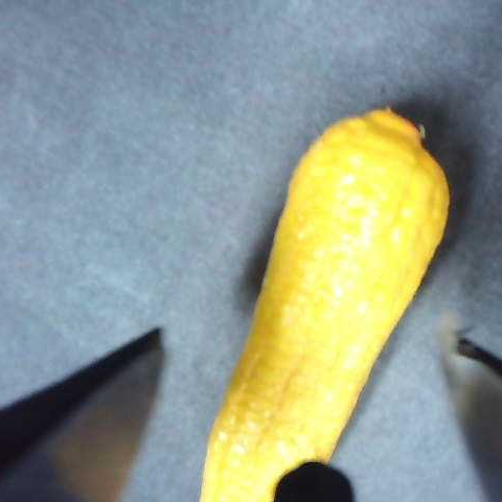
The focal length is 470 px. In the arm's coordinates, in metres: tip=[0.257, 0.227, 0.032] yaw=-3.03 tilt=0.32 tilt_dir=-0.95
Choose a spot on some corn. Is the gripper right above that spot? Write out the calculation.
Corn: pixel (329, 315)
Where the gripper would land: (305, 340)
Gap right in the image ≈ 0.008 m
Gap up in the image ≈ 0.012 m
Image right, in the arm's axes = (cos(yaw), sin(yaw)) = (cos(-3.03), sin(-3.03)) = (-0.994, -0.111)
Image up, in the arm's axes = (-sin(yaw), cos(yaw)) = (0.111, -0.994)
Move = gap right × image right + gap up × image up = 0.008 × (-0.994, -0.111) + 0.012 × (0.111, -0.994) = (-0.007, -0.013) m
New position = tip + move = (0.257, 0.227) + (-0.007, -0.013) = (0.250, 0.214) m
Length of the move = √((-0.007)² + (-0.013)²) = 0.015 m
Lined up (within 0.02 m)? 0.015 < 0.02, so yes
